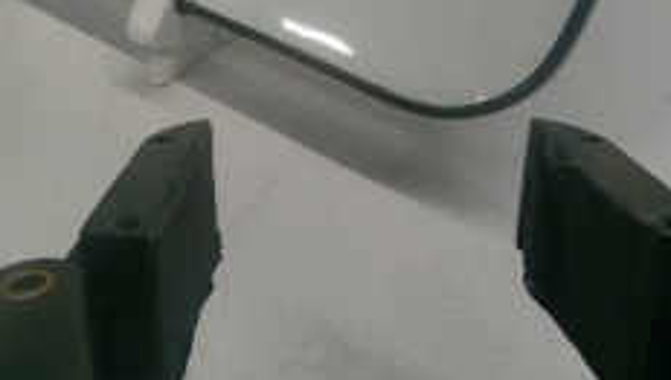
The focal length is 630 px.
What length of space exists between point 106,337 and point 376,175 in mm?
117

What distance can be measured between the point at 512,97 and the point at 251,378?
0.090m

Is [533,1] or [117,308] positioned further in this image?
[533,1]

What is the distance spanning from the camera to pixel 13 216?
17.1 cm

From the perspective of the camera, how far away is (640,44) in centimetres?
21.7

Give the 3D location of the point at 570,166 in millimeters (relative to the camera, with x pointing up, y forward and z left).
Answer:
(3, 87, -32)

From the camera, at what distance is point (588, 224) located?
8.4cm

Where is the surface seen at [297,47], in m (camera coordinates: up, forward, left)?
(0.039, 0.172, 0.010)

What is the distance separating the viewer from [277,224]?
0.564 ft

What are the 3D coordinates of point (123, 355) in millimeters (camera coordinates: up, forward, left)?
(-19, 75, 25)

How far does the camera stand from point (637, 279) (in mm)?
75

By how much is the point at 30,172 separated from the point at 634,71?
19.3cm

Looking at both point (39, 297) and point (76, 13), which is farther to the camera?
point (76, 13)

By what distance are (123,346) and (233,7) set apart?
12.6 cm

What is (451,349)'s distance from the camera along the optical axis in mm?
152

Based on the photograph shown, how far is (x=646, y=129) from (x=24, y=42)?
208 mm

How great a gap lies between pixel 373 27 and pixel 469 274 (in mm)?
68

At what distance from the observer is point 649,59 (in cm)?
21.3

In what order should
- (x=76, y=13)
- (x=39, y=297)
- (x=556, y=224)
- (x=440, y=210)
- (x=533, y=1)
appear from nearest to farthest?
(x=39, y=297)
(x=556, y=224)
(x=533, y=1)
(x=440, y=210)
(x=76, y=13)

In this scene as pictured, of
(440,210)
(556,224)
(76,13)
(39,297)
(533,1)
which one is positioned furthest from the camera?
(76,13)

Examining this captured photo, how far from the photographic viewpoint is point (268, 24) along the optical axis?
174 mm

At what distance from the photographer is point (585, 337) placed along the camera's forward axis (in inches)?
3.45

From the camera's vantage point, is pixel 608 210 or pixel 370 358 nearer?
pixel 608 210
